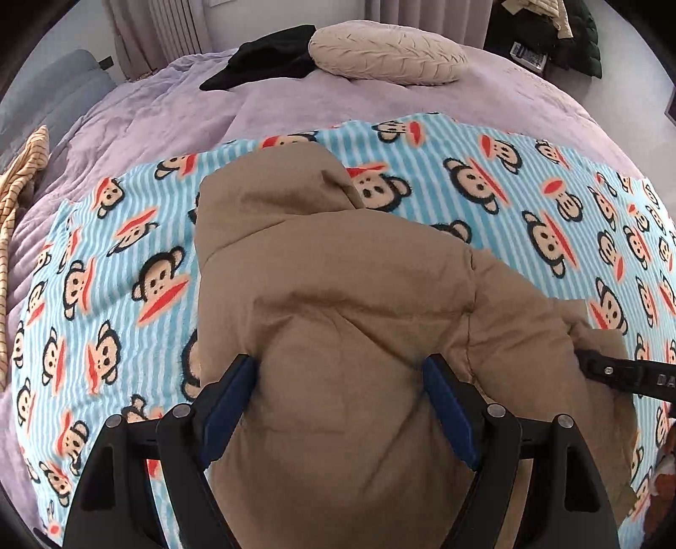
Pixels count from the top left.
Of the two, point 485,206 and the bed cover near 338,101, the one nearest the camera is point 485,206.
As the crow flies, point 387,263 to the monkey blanket near 527,202 is 25.6 cm.
The image puts point 418,184 at a depth of 25.0 cm.
Comparing how far the monkey blanket near 527,202 and the jacket near 338,304 are from the camera, the nearer is the jacket.
Point 387,263 appears at a camera distance of 11.6 cm.
The distance between the lens and point 527,243 is 21.6 cm.
